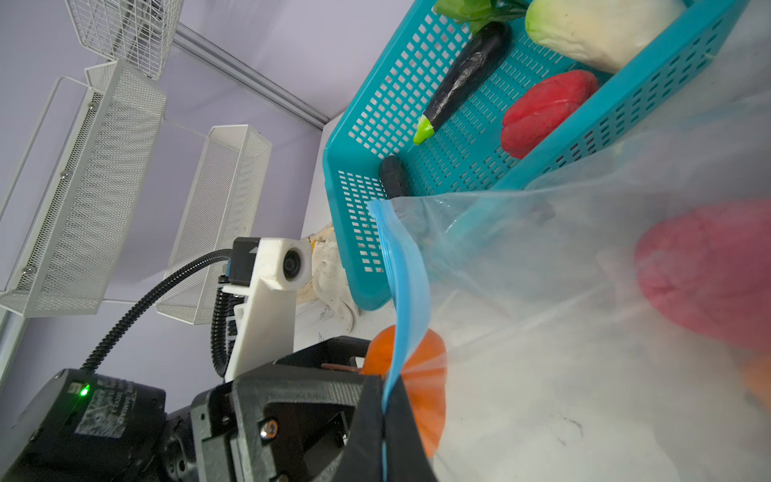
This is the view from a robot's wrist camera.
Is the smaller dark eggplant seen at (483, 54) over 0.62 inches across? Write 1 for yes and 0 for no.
1
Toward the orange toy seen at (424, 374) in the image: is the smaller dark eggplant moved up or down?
down
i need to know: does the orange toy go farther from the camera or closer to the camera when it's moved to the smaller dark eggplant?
farther
